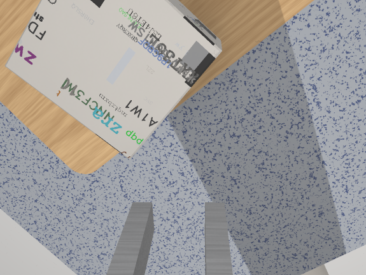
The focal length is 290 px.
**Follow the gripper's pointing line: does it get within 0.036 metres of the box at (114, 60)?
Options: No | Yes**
No

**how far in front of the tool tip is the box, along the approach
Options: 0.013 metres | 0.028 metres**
0.013 metres

